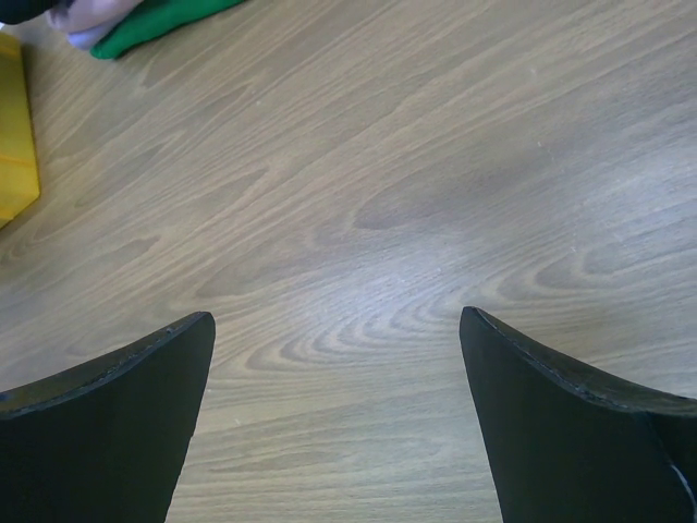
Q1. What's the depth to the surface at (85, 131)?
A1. Approximately 45.3 cm.

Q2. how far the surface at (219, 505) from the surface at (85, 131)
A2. Approximately 39.4 cm.

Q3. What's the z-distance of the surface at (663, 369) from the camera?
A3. Approximately 19.4 cm.

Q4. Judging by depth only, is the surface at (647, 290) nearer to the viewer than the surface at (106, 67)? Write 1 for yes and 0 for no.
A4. 1

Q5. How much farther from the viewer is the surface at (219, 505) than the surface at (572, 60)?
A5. Approximately 11.4 cm.

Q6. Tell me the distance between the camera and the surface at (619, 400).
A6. Approximately 7.1 cm.

